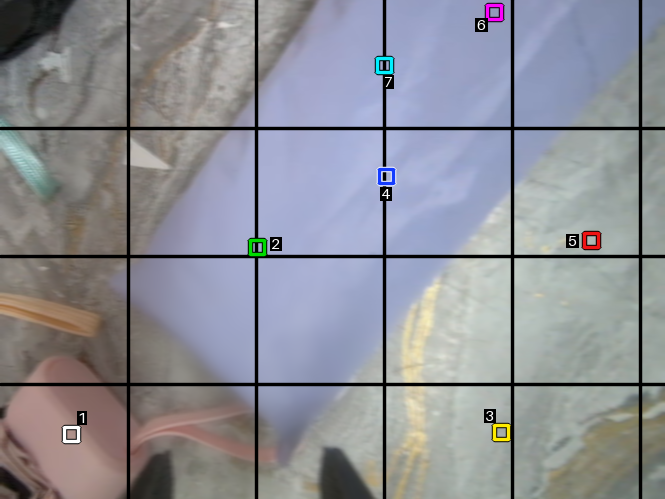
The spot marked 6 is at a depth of 109 mm.
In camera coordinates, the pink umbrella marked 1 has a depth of 108 mm.
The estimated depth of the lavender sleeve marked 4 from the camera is 107 mm.
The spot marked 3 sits 146 mm from the camera.
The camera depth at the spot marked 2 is 104 mm.
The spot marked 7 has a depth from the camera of 105 mm.
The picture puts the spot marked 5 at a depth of 143 mm.
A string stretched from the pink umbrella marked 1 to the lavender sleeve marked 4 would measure 128 mm.
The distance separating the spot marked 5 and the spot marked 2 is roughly 110 mm.
